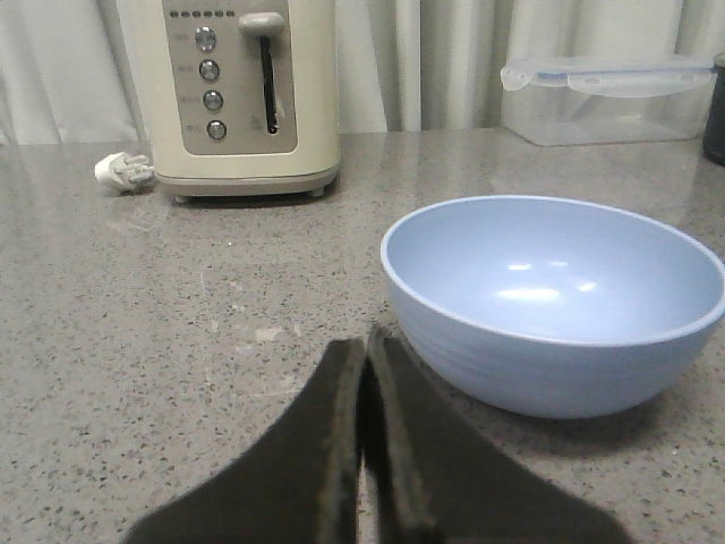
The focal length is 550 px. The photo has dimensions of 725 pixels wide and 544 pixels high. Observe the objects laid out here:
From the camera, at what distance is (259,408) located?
0.749ft

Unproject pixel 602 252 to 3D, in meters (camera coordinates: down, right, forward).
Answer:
(0.003, 0.118, 0.275)

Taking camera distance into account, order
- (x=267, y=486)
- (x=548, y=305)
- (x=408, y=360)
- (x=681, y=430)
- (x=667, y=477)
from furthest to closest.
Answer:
(x=548, y=305)
(x=681, y=430)
(x=667, y=477)
(x=408, y=360)
(x=267, y=486)

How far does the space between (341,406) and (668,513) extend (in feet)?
0.490

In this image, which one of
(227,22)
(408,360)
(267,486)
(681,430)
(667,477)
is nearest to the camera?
(267,486)

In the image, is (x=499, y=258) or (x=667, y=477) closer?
(x=667, y=477)

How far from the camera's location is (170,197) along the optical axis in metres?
0.469

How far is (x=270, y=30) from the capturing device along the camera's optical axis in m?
0.365

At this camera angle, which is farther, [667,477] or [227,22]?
[227,22]

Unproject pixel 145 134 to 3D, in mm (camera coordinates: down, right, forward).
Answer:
(-132, -255, 654)

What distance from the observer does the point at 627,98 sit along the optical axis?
57.3cm

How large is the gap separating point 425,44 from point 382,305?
470mm

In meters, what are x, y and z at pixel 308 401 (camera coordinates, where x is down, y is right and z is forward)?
(0.025, -0.009, 0.090)

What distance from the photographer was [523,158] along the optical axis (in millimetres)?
562

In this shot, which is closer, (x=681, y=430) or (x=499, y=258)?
(x=681, y=430)

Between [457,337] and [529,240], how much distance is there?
0.120 m

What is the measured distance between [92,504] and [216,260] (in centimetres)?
18.7

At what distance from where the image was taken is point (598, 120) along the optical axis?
58.6cm

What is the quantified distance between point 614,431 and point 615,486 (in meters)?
0.028

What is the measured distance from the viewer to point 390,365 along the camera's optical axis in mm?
102

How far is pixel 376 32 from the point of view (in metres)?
0.648

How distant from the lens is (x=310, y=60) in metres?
0.400

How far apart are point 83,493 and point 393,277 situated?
13.1cm
